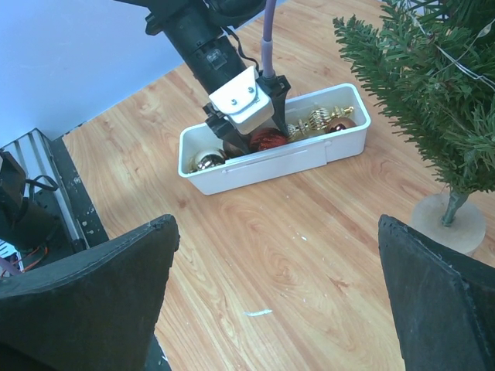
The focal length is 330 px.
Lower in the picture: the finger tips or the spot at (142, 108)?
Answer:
In the picture, the finger tips appear lower than the spot at (142, 108).
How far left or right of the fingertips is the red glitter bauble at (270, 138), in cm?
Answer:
Roughly 2.0 centimetres left for the red glitter bauble at (270, 138).
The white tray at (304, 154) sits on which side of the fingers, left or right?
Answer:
It's right for the white tray at (304, 154).
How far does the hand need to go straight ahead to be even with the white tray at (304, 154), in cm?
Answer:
I'd say 24.8 centimetres.
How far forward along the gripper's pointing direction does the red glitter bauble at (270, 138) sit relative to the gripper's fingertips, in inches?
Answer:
Something like 10.4 inches.
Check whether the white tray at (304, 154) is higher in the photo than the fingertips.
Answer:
Yes.
